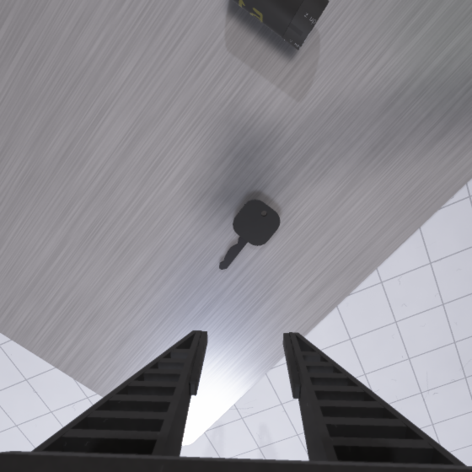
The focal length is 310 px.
Prompt: Can you see if point (110, 309) is left of the fingertips?
Response: Yes

Prompt: Which vertical adjustment, up or down in the camera picture, aims the jaws straight at point (316, 34)?
Response: Up

Prompt: How do I reposition the tool tip sideways and up or down so it's aimed at the key?
Response: Right 0.4 centimeters, up 1.6 centimeters

Prompt: Fingertips to point (383, 44), what's the distance?
Response: Around 18.4 centimeters

Prompt: which way to nudge the arm for point (316, 34), left or right
Response: Right

Prompt: How far must the jaws travel forward to reach the level of point (110, 309)?
Response: Around 10.7 centimeters

